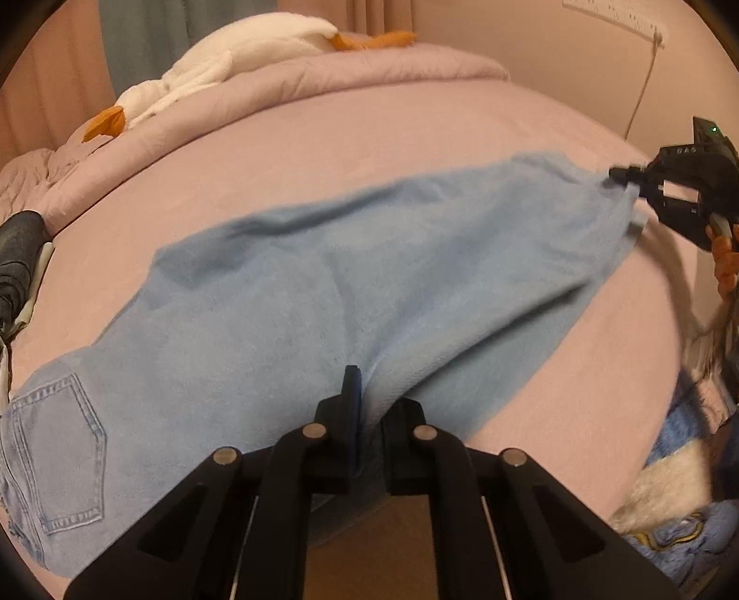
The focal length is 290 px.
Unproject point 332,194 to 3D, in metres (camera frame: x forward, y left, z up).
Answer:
(0.205, 0.027, 0.078)

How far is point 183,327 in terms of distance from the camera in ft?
0.442

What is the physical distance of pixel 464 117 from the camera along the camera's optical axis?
12.18 inches

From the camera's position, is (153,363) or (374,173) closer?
(153,363)

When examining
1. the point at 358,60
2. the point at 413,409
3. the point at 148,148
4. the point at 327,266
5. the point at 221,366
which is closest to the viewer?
the point at 413,409

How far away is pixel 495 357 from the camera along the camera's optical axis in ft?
0.406

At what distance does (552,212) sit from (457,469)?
0.203 metres

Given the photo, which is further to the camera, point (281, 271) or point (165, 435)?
point (281, 271)

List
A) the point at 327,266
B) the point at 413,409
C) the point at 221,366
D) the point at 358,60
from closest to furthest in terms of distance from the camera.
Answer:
the point at 413,409, the point at 221,366, the point at 327,266, the point at 358,60

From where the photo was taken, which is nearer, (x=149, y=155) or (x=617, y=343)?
(x=617, y=343)

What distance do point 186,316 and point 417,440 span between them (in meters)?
0.137

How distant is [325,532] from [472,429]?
0.074m

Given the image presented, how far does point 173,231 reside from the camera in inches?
7.52

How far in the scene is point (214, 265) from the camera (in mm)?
153

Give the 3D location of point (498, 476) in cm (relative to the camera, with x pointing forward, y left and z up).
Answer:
(6.1, -3.4, -4.6)

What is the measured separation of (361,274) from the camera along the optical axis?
14.5 centimetres

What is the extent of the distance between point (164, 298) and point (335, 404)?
0.428 ft

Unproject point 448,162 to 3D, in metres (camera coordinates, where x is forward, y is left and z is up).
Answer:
(0.232, -0.069, 0.123)

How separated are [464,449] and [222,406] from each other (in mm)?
101

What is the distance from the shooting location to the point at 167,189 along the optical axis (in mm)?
233

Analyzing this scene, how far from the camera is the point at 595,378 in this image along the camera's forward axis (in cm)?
12.0

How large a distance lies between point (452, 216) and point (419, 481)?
0.506ft

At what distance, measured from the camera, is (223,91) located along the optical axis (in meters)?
0.308
